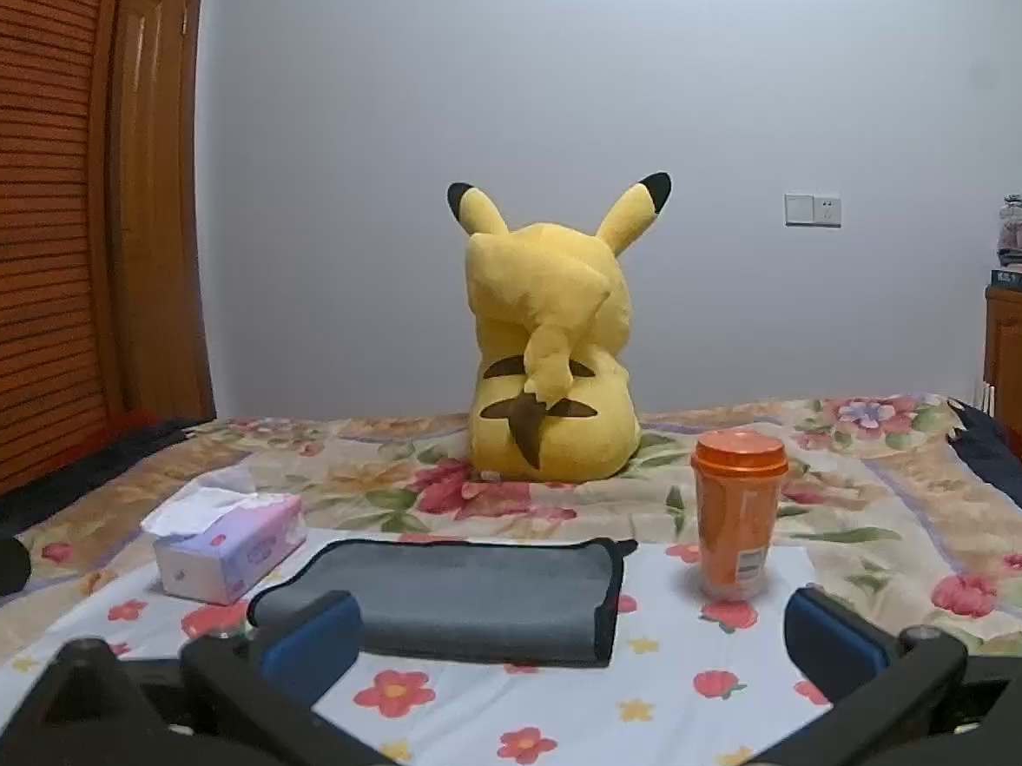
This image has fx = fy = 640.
1. Sorting objects by depth in ascending order, with depth measured from the camera, which comes last, the orange cup or the yellow plush toy?
the yellow plush toy
2. Suppose the yellow plush toy were placed in the orange cup's spot. Would it appear smaller in the camera image than it does now?
no
3. Reading across the image the way English is read, which one comes earlier, the yellow plush toy or the orange cup?
the yellow plush toy
4. As a shutter curtain closes across the frame starting from the left, which is hidden last, the orange cup or the yellow plush toy?
the orange cup
5. Suppose I mirror this picture across its horizontal axis. Would the tissue box at x=214, y=565 then appear on the left or right?
left
